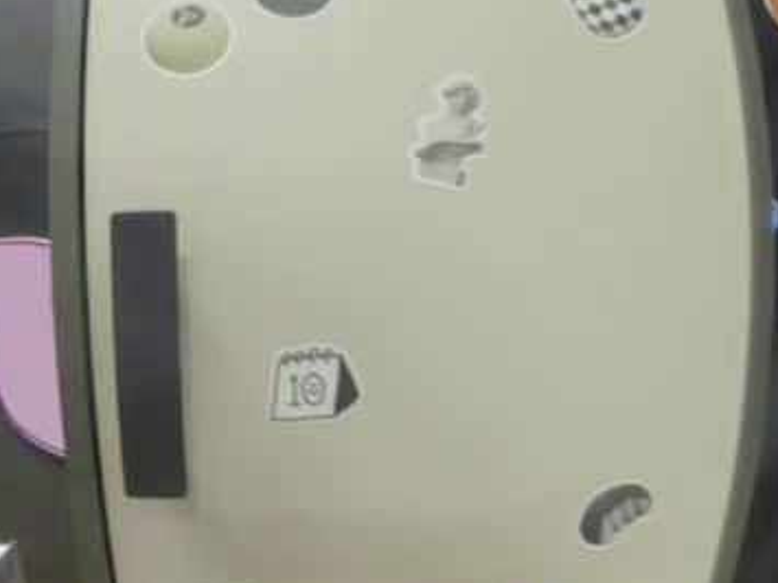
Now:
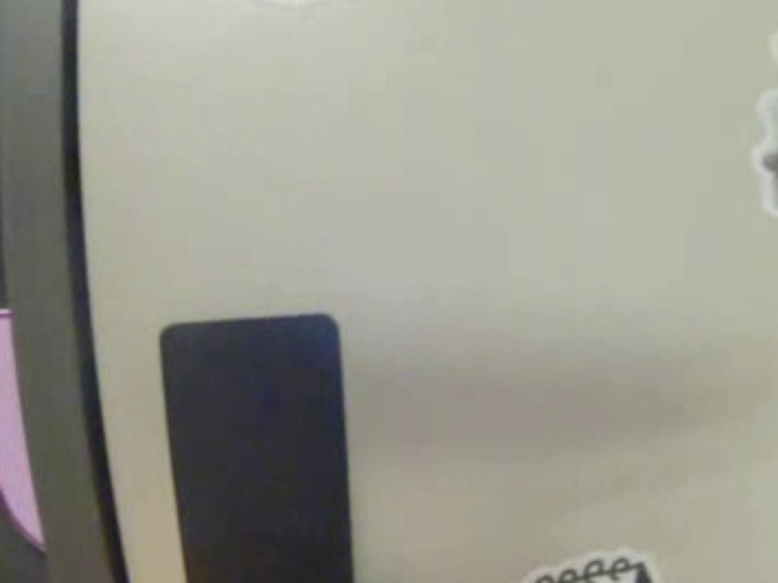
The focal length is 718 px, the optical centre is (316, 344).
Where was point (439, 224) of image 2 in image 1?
[237, 180]
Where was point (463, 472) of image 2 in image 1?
[243, 292]
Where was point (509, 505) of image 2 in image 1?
[266, 310]
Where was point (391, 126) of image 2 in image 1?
[219, 136]
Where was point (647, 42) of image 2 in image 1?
[356, 91]
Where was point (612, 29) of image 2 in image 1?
[338, 86]
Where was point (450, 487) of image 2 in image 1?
[236, 299]
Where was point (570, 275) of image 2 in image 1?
[298, 204]
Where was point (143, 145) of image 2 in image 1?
[112, 142]
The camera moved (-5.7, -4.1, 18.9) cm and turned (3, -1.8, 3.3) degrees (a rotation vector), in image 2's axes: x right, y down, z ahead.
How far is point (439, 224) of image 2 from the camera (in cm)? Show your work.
In image 1: (237, 180)
Lens distortion: too large to triangulate
Depth by eye ≈ 14.6 cm
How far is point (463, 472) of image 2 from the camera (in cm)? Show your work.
In image 1: (243, 292)
Lens distortion: too large to triangulate
Depth by eye ≈ 15.2 cm
